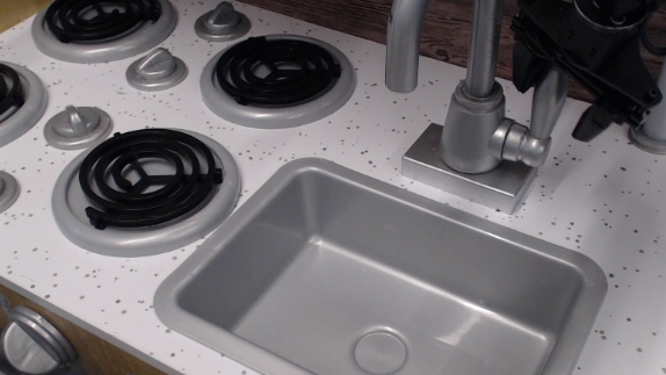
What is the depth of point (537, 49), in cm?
42.8
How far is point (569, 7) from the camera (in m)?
0.41
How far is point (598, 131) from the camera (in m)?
0.43
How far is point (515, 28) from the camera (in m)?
0.44
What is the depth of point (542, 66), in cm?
46.6
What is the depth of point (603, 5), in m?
0.36
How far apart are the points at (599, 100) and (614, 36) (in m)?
0.05
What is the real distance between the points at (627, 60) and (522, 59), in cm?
6.5
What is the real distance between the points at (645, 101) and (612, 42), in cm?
4.2
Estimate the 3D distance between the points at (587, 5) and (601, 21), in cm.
1.2
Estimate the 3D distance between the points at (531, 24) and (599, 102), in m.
0.06
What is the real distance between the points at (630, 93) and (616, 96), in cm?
1.4
